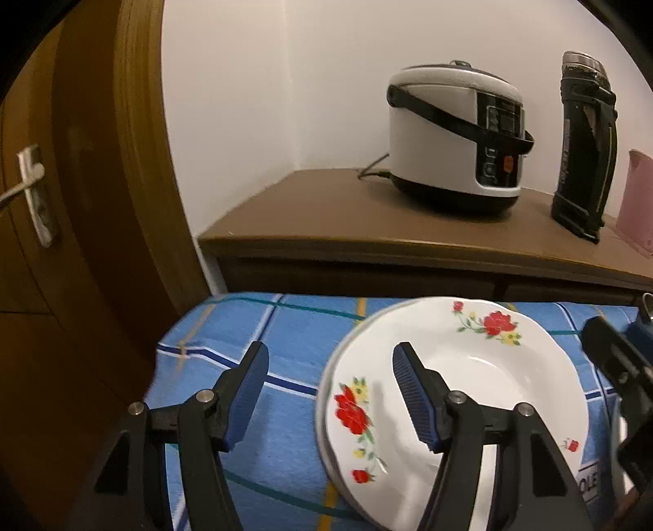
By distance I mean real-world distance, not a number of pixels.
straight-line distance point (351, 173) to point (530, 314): 17.6 inches
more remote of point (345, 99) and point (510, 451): point (345, 99)
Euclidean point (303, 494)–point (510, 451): 4.4 inches
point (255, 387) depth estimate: 3.8 inches
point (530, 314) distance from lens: 7.7 inches
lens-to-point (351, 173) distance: 20.3 inches
